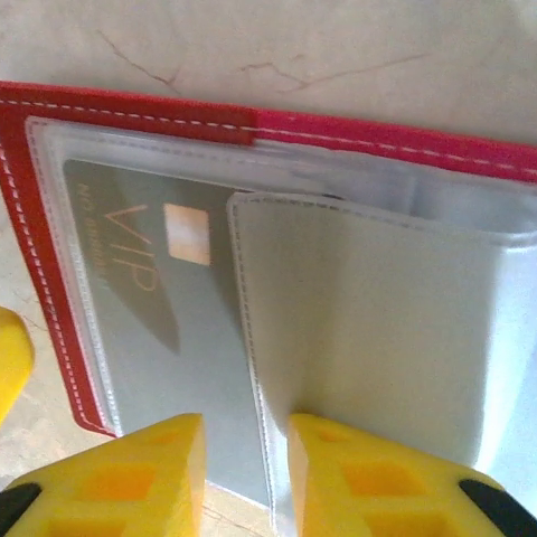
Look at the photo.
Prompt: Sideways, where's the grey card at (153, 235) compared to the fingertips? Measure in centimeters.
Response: left by 1.8

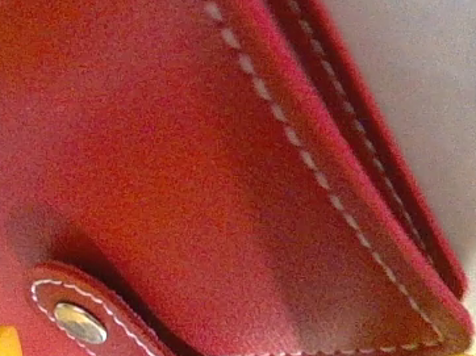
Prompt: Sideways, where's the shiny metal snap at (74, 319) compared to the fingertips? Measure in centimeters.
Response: left by 1.6

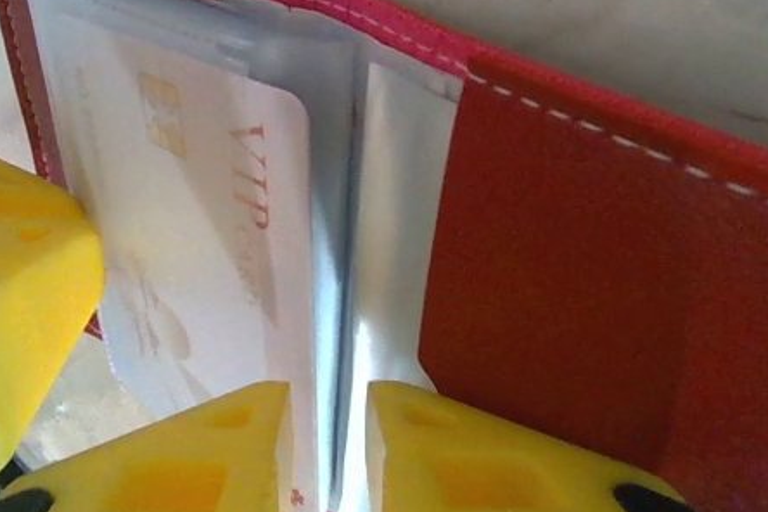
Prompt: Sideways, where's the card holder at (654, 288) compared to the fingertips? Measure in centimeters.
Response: right by 2.7

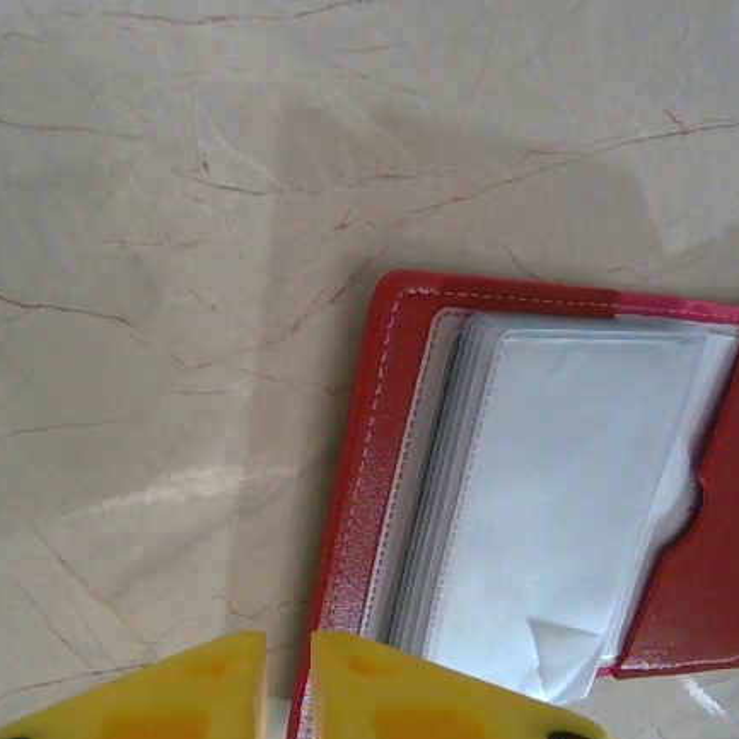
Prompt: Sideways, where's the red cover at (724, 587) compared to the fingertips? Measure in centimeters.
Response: right by 11.9

